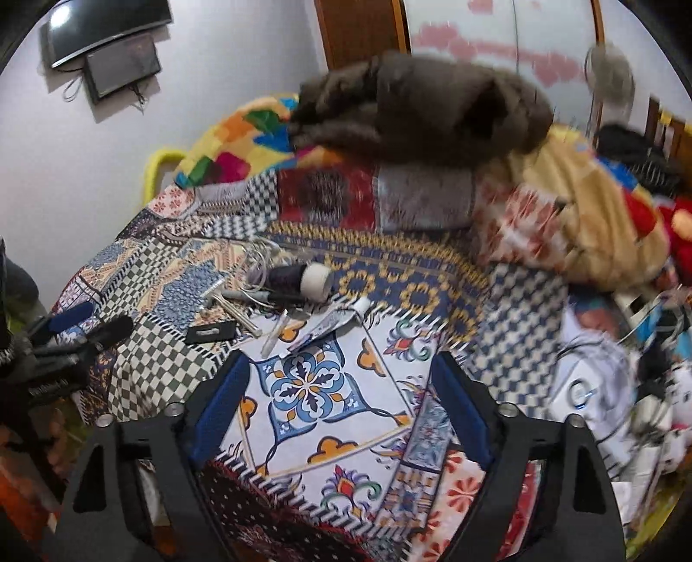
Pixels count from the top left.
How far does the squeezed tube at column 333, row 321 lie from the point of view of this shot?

270 mm.

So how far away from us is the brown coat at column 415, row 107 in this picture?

265 mm.

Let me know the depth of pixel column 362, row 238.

353 mm.

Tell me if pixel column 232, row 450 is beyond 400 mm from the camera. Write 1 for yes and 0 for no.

0

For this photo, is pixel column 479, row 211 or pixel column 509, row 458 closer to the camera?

Pixel column 509, row 458.

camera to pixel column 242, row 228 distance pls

426 mm.

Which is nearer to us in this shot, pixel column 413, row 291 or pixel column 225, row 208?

Pixel column 413, row 291.

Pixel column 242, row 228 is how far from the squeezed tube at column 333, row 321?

259 mm.

